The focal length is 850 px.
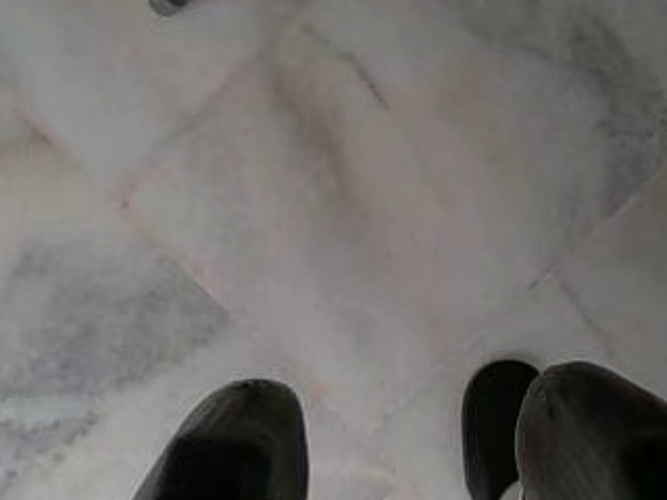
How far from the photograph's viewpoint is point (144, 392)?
675 millimetres

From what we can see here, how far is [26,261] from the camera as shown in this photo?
701mm

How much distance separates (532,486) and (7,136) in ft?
2.280

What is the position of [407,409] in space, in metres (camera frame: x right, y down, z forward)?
(0.058, 0.124, 0.646)

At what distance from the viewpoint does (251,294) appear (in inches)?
26.50

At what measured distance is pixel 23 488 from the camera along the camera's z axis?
0.679 metres

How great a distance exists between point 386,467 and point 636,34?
1.254ft

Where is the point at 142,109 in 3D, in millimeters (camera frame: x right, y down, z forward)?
(-153, -112, 704)

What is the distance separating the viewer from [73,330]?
2.260ft

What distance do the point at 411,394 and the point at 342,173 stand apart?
0.181m

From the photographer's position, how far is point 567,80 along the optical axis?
661 mm

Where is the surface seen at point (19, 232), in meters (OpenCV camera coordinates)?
(-0.257, -0.013, 0.705)

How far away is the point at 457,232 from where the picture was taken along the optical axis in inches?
25.90

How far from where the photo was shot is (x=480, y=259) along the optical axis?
65.3cm

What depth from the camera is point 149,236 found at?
2.264 ft

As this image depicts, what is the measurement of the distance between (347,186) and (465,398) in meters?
0.190

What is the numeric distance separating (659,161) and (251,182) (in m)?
0.315

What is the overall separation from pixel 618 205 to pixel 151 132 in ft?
1.219
